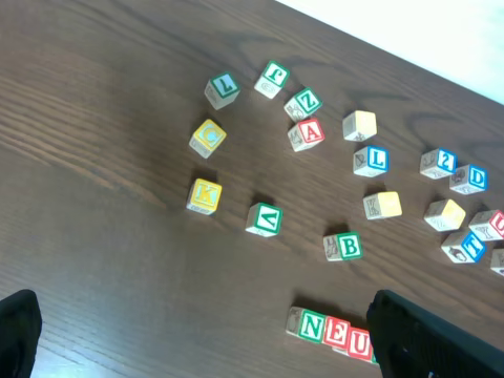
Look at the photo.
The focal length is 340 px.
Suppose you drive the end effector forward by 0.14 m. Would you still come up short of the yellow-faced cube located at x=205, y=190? yep
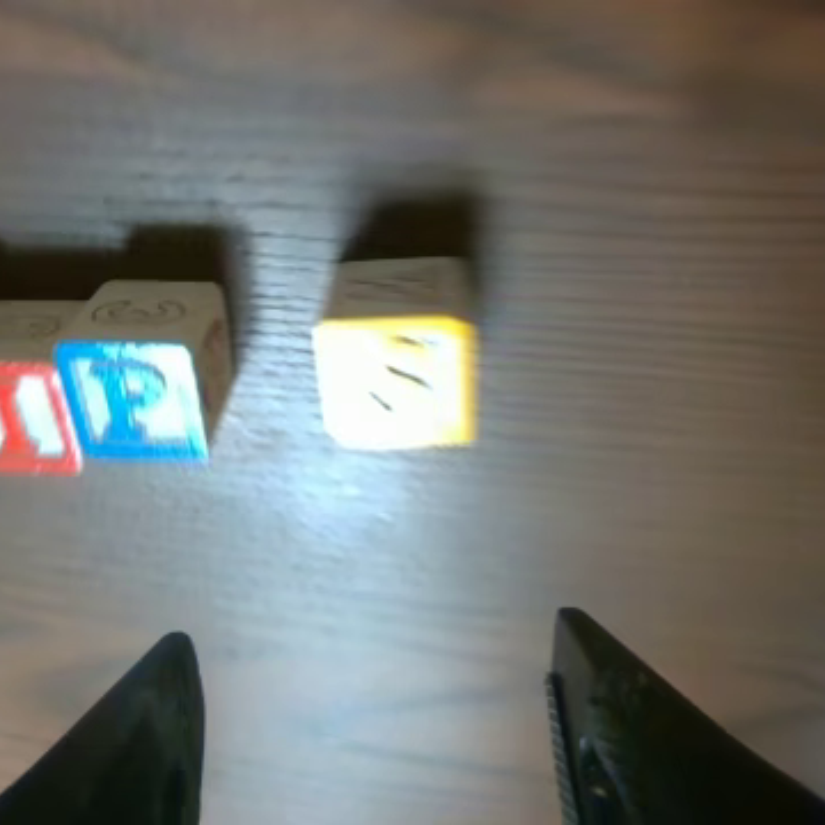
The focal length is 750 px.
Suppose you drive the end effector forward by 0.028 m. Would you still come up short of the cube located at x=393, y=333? yep
